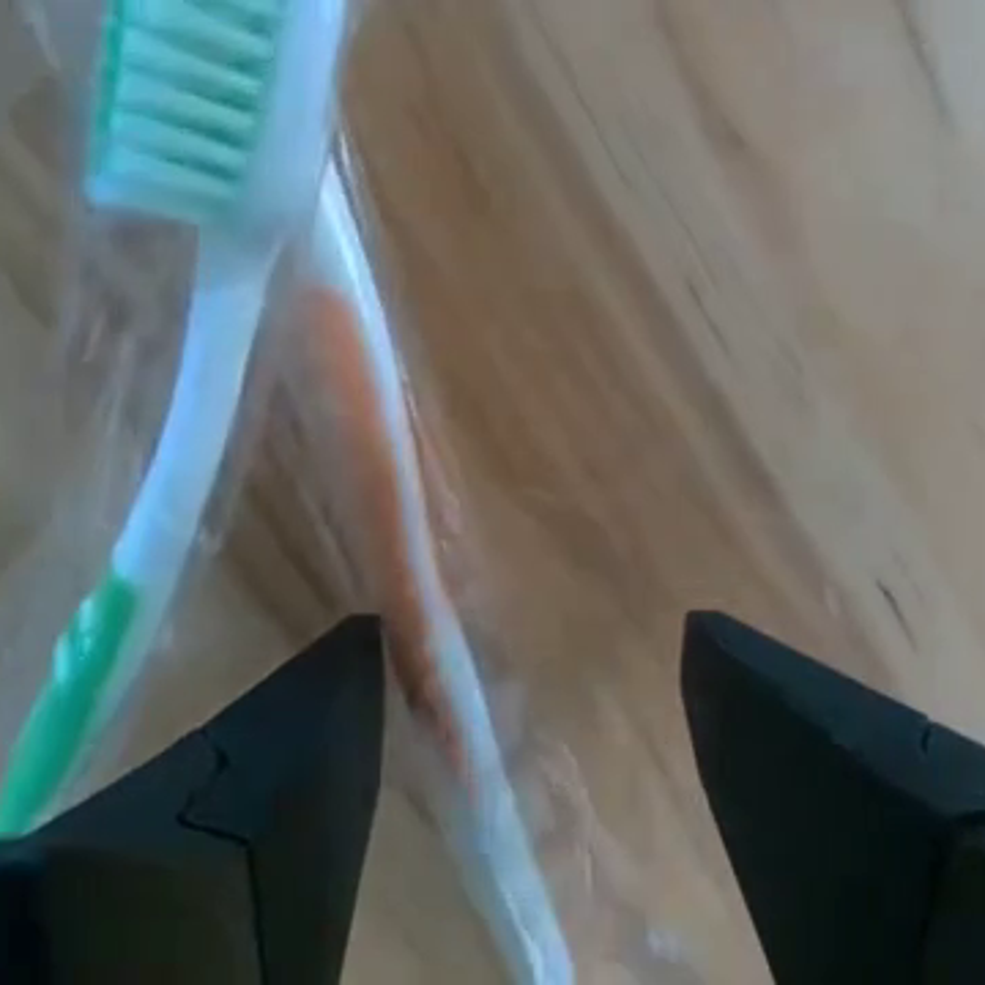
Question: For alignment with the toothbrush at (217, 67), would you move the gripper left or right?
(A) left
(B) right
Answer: (A) left

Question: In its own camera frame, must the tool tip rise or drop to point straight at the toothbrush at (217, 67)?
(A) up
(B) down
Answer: (A) up

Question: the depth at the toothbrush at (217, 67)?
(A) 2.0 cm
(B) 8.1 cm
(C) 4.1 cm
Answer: (B) 8.1 cm

